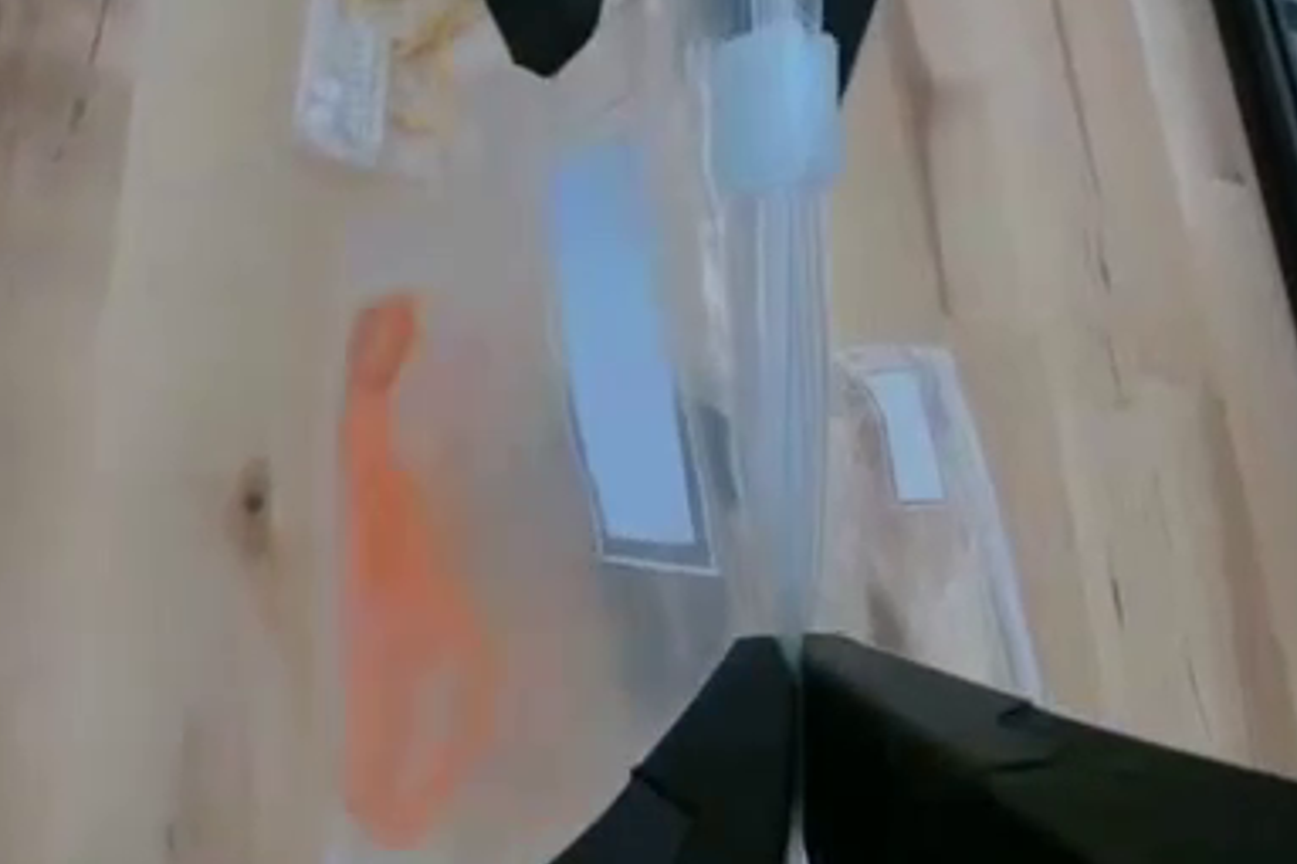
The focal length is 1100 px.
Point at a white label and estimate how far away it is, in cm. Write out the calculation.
Location: (892, 384)
Edges: (889, 369), (923, 504)
Span in pixels = √((923 - 889)² + (504 - 369)²) = 139 px
Actual span ≈ 4.7 cm
Depth = focal length × actual span / span in pixels = 1100 × 4.7 / 139 = 37.2 cm
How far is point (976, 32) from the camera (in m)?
0.45
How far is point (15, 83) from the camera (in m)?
0.29
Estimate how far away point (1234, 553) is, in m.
0.41
